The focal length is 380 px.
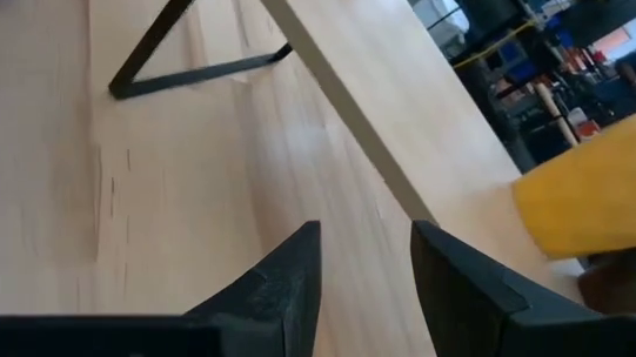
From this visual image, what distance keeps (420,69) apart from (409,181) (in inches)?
4.80

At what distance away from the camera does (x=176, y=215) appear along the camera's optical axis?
0.841 ft

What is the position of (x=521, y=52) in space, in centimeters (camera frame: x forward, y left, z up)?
(276.0, -153.0, 94.9)

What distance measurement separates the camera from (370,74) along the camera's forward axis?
21.0 cm

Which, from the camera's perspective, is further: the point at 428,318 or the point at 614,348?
the point at 428,318

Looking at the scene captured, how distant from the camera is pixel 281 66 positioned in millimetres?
420

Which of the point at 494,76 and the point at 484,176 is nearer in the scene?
the point at 484,176

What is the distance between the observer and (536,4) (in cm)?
252.5

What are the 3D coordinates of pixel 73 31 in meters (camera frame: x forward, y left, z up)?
(0.263, 0.167, 0.101)

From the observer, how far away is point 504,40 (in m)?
2.71

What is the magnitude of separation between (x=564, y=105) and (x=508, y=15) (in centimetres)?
81.5

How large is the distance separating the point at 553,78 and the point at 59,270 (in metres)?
3.19

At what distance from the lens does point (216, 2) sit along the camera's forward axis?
389 millimetres

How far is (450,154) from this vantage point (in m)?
0.24

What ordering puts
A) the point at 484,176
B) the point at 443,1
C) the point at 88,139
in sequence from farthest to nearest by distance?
1. the point at 443,1
2. the point at 484,176
3. the point at 88,139

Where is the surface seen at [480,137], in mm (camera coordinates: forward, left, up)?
(310, -135, 34)

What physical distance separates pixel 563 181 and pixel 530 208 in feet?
0.10

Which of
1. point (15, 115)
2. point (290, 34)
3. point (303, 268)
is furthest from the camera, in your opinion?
point (15, 115)

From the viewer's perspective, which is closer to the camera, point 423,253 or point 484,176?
point 423,253

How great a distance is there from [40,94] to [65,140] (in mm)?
32

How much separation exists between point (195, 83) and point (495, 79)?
3061 mm

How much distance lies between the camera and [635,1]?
7.083ft

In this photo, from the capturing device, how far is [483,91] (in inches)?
98.78
